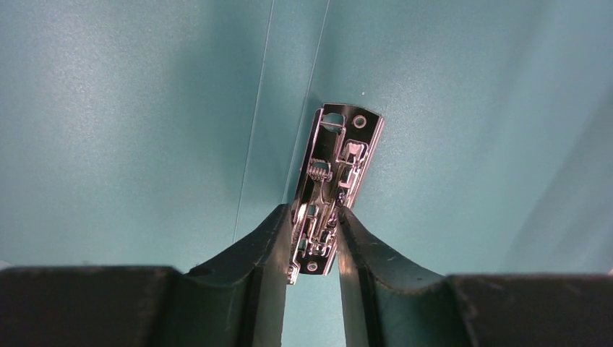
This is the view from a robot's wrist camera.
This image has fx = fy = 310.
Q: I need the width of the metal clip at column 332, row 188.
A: It's about 2.9 centimeters across.
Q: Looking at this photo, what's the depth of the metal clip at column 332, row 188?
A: 14.9 centimeters, roughly.
